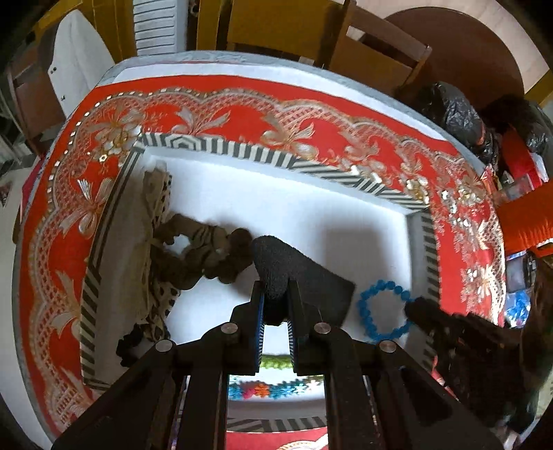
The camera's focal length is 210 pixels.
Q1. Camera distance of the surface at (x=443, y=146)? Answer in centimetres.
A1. about 35.4 centimetres

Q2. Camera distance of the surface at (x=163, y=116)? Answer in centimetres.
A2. about 20.5 centimetres

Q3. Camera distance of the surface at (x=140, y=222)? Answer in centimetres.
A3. about 13.5 centimetres

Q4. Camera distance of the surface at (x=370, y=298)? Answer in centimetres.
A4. about 19.4 centimetres

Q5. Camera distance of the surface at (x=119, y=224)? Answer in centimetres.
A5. about 14.5 centimetres

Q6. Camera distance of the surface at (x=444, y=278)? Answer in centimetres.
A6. about 23.7 centimetres

